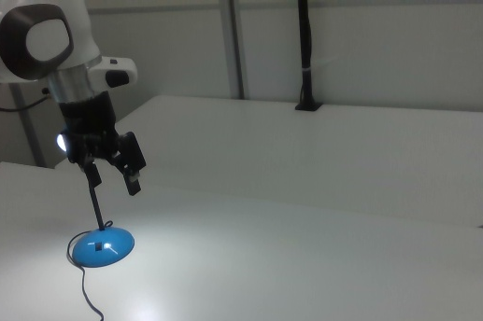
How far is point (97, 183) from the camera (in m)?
0.96
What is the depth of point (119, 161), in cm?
87.4
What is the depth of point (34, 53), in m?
0.70
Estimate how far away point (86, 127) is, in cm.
83.8
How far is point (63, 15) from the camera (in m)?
0.75
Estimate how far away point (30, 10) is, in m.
0.70
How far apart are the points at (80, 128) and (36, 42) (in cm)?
16.2
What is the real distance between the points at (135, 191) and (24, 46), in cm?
28.5
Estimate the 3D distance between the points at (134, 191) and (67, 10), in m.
0.28
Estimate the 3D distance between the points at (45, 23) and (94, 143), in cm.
21.5
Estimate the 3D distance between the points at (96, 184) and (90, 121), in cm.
15.1
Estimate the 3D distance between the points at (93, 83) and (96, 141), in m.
0.10
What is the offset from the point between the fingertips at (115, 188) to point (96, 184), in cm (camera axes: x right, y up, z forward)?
-3.6, 0.9, 2.2
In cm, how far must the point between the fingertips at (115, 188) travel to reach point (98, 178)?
4.5
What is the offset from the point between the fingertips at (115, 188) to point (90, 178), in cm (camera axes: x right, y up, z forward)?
-4.4, 1.8, 0.9
